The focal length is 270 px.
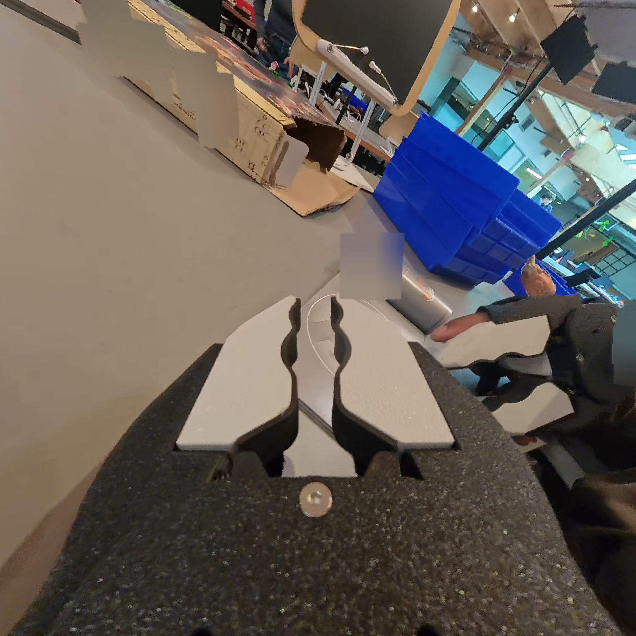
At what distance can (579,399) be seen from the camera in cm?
19.0

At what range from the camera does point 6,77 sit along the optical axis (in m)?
0.23

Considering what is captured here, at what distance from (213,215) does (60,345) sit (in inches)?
6.97

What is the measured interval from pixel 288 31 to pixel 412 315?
11.651 feet

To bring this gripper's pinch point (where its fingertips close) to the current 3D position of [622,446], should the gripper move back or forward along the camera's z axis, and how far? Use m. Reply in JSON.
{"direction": "forward", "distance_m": 0.152}

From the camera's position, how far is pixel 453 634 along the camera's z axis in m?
0.04

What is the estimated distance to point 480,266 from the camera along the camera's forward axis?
507 millimetres

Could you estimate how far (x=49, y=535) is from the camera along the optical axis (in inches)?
3.74

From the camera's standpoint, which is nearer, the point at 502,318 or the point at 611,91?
the point at 502,318

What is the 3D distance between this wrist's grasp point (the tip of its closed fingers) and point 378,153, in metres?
2.08

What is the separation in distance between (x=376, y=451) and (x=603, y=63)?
723.8 centimetres

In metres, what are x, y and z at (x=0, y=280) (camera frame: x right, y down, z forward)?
(-0.162, -0.019, 0.137)

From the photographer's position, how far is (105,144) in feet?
0.81

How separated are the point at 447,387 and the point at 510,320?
15.1cm

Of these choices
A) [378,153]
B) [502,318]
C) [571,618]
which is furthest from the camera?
[378,153]

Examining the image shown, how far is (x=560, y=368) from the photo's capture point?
0.20m

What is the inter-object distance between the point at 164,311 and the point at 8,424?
0.277 ft

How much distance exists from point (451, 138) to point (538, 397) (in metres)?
0.47

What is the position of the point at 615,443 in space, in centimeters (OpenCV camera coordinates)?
(33.6, 14.1, 30.1)

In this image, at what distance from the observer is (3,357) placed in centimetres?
11.9

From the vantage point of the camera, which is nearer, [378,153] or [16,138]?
[16,138]

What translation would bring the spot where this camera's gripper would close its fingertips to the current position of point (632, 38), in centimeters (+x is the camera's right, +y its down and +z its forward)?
(71.5, -62.4, 46.2)

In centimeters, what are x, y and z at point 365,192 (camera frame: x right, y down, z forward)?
(11.0, -29.4, 62.4)

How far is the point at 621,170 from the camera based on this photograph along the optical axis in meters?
4.91

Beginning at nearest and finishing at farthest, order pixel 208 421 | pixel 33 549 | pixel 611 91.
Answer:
pixel 208 421
pixel 33 549
pixel 611 91

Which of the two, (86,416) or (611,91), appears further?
(611,91)

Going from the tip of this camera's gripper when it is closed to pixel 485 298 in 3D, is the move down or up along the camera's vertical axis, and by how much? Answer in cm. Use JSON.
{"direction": "up", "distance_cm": 3.2}
